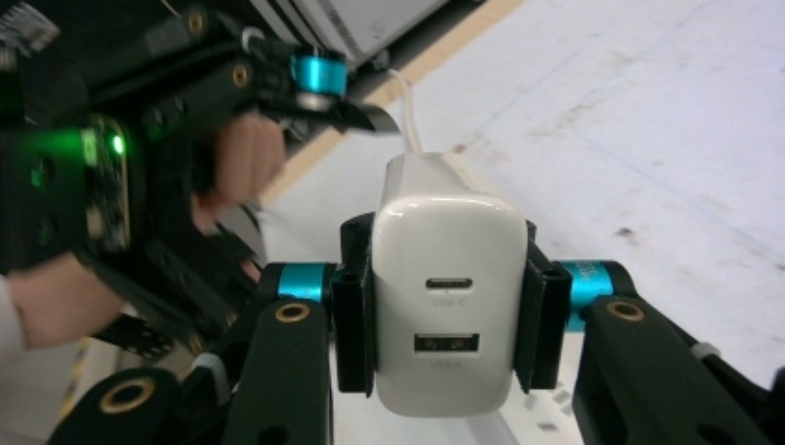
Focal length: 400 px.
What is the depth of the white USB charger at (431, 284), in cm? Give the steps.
Physical size ~ 2.8 cm
Edge pixels: (376, 284), (519, 284)
Apparent size = 519 - 376 = 143 px
Distance from the camera = focal length * physical size / apparent size = 400 * 2.8 / 143 = 7.8 cm
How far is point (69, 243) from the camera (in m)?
0.15
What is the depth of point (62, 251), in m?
0.14
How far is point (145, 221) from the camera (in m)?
0.15
